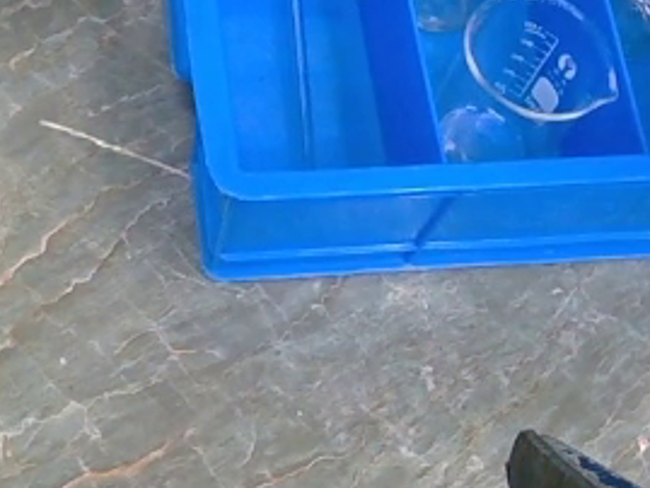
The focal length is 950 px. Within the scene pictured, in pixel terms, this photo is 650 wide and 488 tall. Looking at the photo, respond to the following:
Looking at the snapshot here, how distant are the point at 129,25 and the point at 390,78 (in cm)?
12.0

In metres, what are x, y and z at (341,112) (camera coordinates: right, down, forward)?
(0.007, -0.057, 0.426)

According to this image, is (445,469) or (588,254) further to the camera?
(588,254)

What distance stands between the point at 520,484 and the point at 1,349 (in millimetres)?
261

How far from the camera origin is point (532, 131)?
410mm

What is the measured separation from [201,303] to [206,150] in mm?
87

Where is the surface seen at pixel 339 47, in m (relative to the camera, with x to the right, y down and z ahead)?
(0.006, -0.088, 0.440)

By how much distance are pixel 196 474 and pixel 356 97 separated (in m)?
0.18

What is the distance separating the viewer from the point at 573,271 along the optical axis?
0.42 m

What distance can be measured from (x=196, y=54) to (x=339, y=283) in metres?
0.12

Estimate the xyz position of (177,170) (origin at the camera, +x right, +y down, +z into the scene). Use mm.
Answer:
(-63, -31, 403)

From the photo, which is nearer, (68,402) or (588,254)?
(68,402)

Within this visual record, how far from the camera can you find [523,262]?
0.41 meters

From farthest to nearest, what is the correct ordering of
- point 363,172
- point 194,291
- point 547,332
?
1. point 547,332
2. point 194,291
3. point 363,172

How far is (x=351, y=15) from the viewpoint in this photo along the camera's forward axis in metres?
0.45

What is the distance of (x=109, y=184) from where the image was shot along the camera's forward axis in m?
0.39

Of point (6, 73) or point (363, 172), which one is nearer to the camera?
point (363, 172)

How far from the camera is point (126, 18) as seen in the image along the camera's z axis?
42.9 centimetres

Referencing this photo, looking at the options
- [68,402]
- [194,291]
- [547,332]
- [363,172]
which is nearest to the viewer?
[363,172]

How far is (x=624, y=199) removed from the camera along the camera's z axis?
0.36 meters

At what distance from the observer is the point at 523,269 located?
0.42m

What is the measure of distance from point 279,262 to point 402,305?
0.06 m

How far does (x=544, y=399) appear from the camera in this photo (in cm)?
39.5
